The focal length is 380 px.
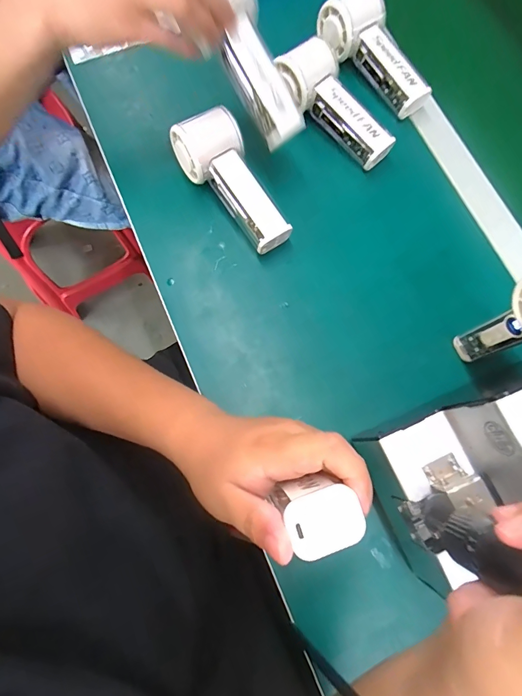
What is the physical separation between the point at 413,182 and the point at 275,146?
0.168 metres

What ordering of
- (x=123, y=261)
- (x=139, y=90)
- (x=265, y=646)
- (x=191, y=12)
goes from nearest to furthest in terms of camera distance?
(x=191, y=12) → (x=265, y=646) → (x=139, y=90) → (x=123, y=261)

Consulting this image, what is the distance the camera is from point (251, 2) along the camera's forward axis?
335 millimetres

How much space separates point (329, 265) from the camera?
0.410 metres

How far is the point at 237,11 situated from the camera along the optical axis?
0.329 metres

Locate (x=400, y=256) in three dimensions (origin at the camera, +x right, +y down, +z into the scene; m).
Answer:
(0.151, -0.100, 0.407)

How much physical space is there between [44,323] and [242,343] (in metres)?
0.177

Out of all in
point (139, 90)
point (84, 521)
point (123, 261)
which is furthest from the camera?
point (123, 261)

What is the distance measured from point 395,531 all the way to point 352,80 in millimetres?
501

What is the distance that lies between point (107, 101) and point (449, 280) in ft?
1.447

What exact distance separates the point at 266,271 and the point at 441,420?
222mm

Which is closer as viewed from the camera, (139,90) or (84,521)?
(84,521)

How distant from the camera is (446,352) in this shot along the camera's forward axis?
38.0cm

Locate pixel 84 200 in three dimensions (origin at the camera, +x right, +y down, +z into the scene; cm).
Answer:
(-30.5, -25.5, 64.8)

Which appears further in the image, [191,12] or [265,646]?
[265,646]

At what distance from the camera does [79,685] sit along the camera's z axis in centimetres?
19.5

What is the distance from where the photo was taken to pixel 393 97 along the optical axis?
1.423 feet

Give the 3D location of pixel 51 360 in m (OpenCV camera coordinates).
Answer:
(-0.176, 0.011, 0.315)

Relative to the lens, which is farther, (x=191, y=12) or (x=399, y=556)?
(x=399, y=556)

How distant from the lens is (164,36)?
0.317m

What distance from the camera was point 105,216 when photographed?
682 mm

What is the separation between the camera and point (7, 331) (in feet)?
1.019

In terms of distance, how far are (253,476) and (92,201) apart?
2.016 ft
